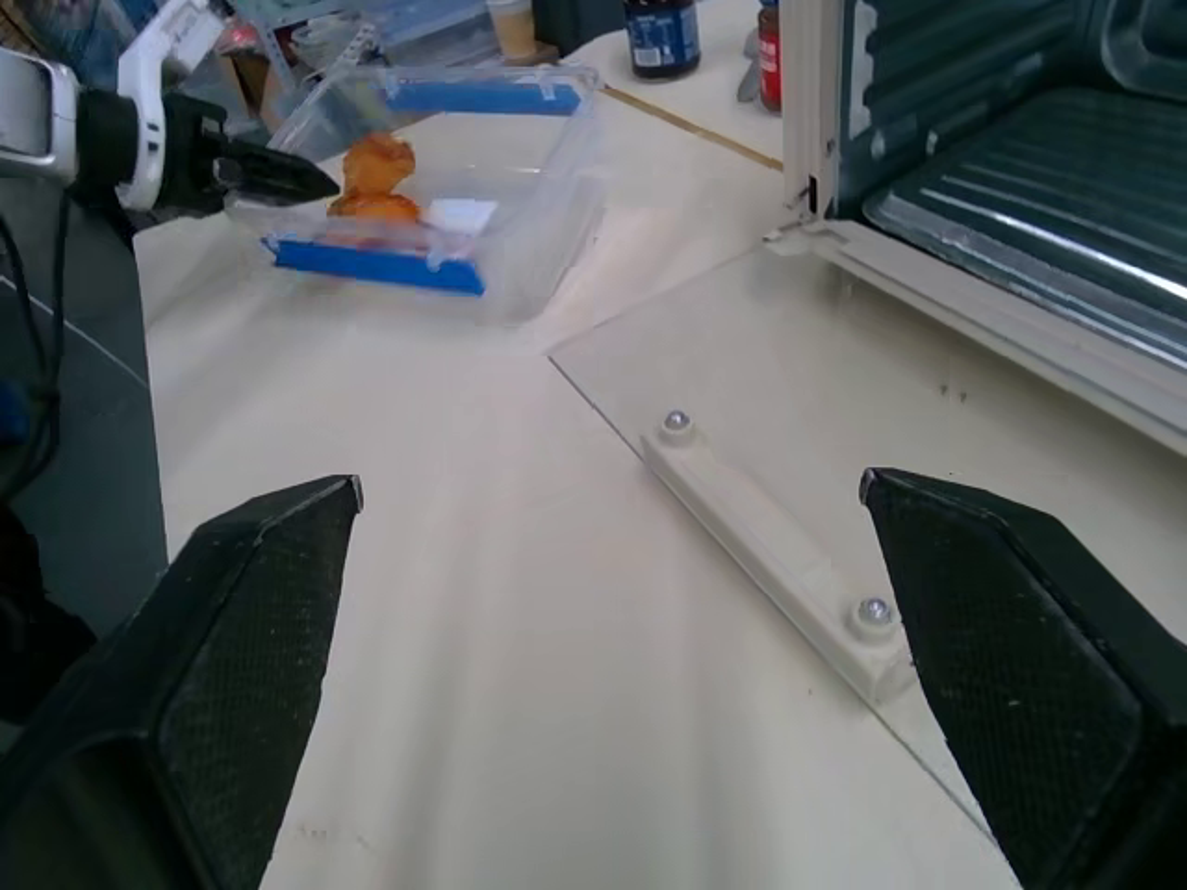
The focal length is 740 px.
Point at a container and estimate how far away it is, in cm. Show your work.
Position in the image: (677, 47)
Endpoints: (628, 41), (699, 35)
Size in pixels = sqrt((699 - 628)**2 + (41 - 35)**2) = 71 px
True size ~ 5.7 cm
Depth = focal length * true size / size in pixels = 740 * 5.7 / 71 = 59.4 cm
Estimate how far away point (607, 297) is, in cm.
40.0
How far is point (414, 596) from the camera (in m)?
0.284
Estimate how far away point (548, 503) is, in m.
0.302
